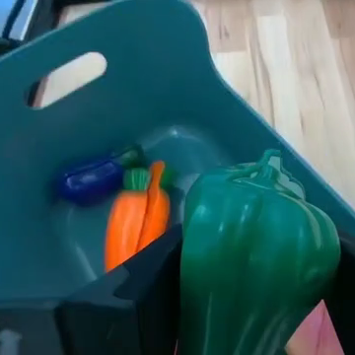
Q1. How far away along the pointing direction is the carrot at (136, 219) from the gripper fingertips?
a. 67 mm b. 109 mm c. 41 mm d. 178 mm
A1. b. 109 mm

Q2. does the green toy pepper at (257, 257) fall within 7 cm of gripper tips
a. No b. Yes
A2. b. Yes

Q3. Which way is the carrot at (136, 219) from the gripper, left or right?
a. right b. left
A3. b. left

